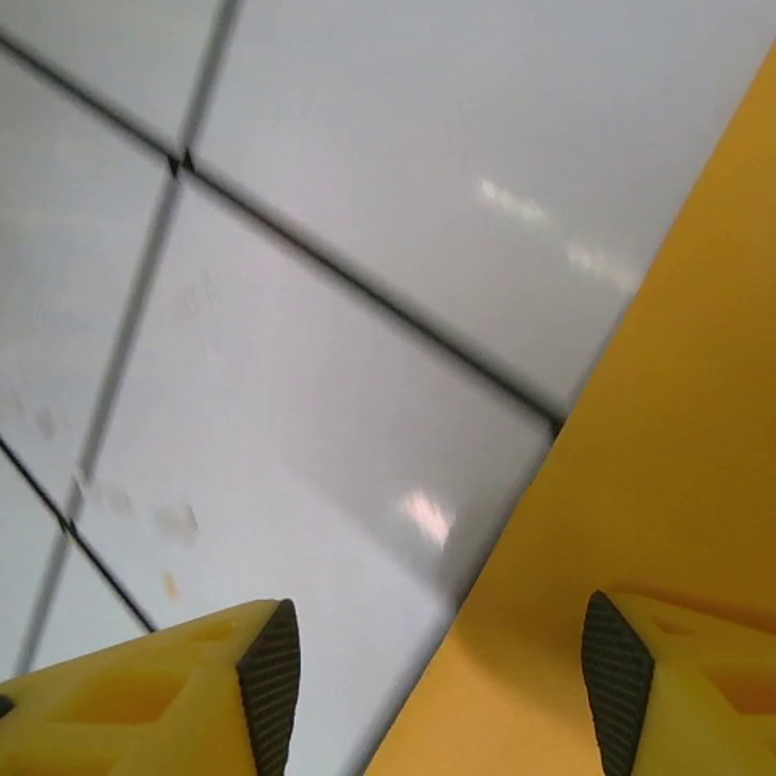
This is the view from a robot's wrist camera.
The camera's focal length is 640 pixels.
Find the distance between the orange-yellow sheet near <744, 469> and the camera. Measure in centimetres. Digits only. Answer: 8.2
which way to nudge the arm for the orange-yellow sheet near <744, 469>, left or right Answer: right
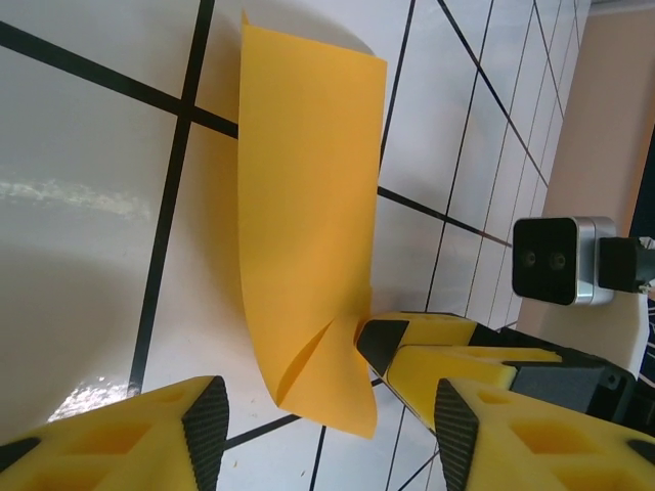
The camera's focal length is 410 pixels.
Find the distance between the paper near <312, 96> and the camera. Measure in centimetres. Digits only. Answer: 12.7
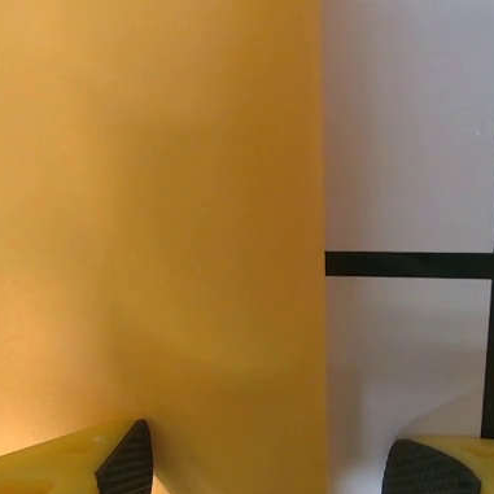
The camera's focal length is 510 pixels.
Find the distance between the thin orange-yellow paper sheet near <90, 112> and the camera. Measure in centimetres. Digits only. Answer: 6.9
